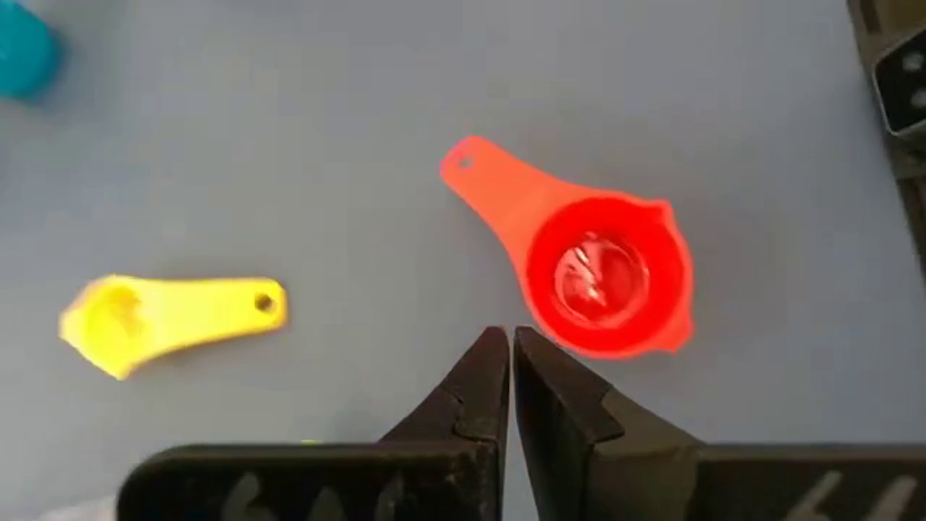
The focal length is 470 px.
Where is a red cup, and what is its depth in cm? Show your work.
Position in the image: (593, 240)
Edge pixels: (540, 324), (588, 187)
Apparent span = sqrt((588 - 540)^2 + (324 - 187)^2) = 145 px
Real span: about 6.9 cm
Distance from the camera = focal length * real span / apparent span = 470 * 6.9 / 145 = 22.4 cm
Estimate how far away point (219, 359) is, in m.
0.291
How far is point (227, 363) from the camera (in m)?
0.289
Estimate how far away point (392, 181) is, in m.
0.287
